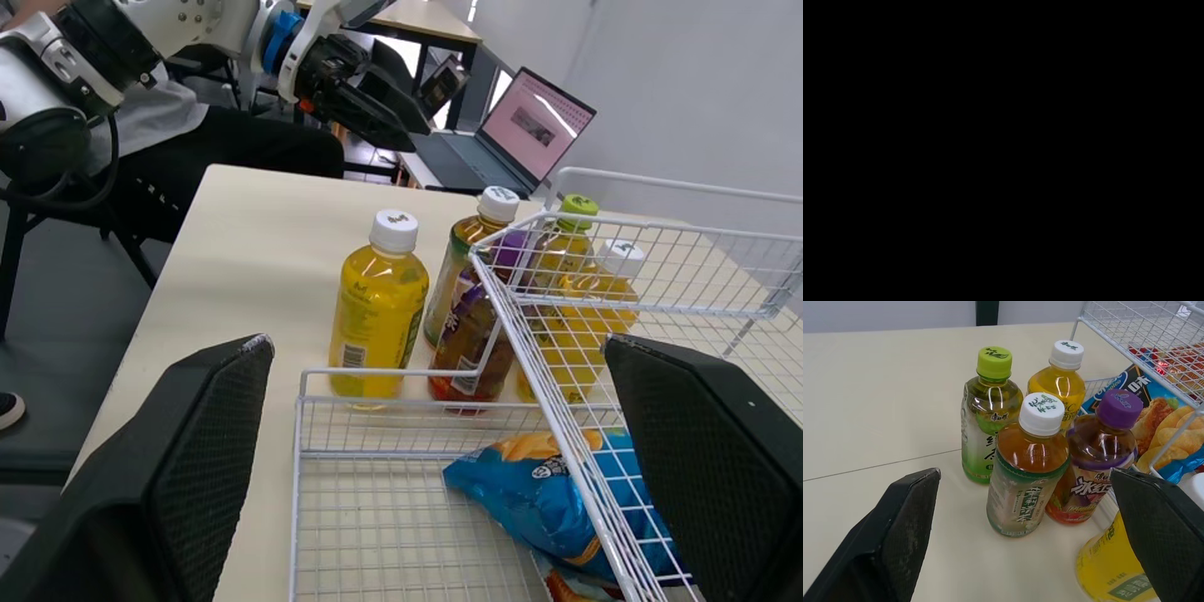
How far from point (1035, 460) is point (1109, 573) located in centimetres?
10.6

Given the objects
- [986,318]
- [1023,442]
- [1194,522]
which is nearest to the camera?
[1194,522]

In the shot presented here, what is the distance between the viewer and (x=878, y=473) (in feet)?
0.960

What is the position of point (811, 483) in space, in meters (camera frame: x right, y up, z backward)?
(-0.217, -0.036, -0.274)

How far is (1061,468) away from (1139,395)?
181mm

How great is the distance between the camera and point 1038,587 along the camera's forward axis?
0.739 ft

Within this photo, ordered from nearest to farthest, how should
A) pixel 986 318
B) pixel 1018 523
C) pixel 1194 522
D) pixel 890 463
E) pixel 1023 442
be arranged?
pixel 1194 522, pixel 1023 442, pixel 1018 523, pixel 890 463, pixel 986 318

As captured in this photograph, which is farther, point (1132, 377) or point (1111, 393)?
point (1132, 377)

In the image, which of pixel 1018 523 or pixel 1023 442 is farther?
pixel 1018 523

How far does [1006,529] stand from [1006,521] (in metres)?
0.015

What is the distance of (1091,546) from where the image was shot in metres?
0.220

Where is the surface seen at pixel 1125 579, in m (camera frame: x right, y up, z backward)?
(0.088, -0.092, -0.176)

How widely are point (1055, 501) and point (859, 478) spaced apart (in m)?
0.225

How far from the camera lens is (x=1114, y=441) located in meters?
0.193

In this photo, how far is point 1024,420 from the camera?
16.6cm

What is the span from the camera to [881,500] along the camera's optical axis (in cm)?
6.9

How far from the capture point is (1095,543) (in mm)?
213

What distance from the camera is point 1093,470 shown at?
20.1 centimetres

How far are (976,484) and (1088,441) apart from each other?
14.7 cm

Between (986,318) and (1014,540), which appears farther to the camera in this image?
(986,318)

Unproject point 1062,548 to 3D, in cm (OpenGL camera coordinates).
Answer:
(5.9, -9.9, -25.1)

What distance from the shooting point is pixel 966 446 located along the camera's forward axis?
0.863 ft

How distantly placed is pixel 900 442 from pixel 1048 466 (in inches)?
9.00
